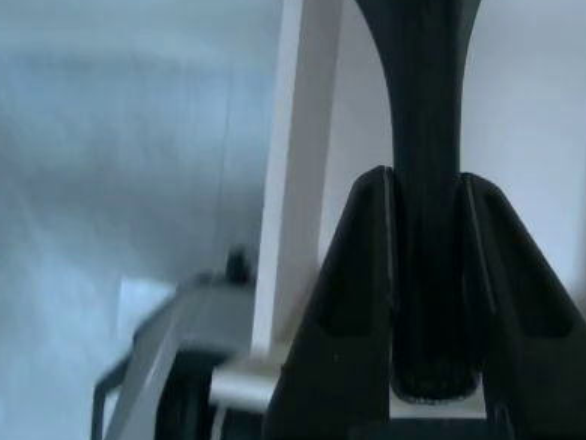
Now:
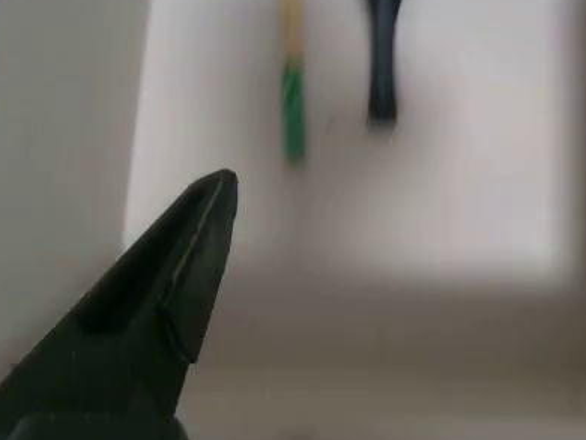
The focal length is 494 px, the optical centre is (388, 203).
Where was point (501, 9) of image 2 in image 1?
[563, 118]
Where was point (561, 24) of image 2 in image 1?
out of view
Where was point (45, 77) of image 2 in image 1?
[300, 192]
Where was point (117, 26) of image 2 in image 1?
[323, 140]
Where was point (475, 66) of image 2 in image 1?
[541, 158]
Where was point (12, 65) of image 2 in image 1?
[292, 196]
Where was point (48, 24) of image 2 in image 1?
[301, 165]
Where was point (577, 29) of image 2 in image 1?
out of view
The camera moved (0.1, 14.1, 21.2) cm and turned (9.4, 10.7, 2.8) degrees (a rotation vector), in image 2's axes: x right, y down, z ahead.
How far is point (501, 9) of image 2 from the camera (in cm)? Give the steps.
In image 1: (563, 118)
Lens distortion: small
Without the rotation = (563, 118) rotated by (-9.4, -10.7, -2.8) degrees = (460, 196)
Disparity in y = 196 − 9 = 187 px
Pixels from centre = 196 − 203 = -7 px
Depth = (focal length × move down − pixels from centre × move ahead) ÷ disparity = (494 × 14.1 − (-7) × 21.2) ÷ 187 = (6965.4 − (-148.4)) ÷ 187 = 7113.8 ÷ 187 = 38.0 cm
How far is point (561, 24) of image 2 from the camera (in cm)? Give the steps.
In image 1: out of view, so can't triangulate
Depth by eye ≈ 37.9 cm
